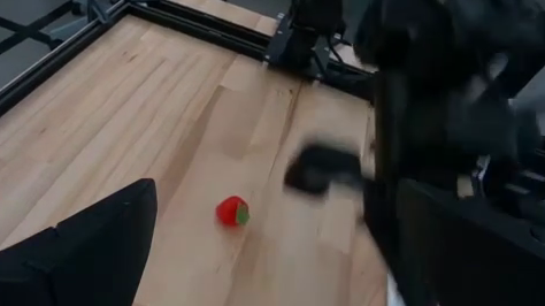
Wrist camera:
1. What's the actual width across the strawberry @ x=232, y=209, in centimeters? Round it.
4 cm
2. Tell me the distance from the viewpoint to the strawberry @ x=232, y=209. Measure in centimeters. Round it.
47 cm
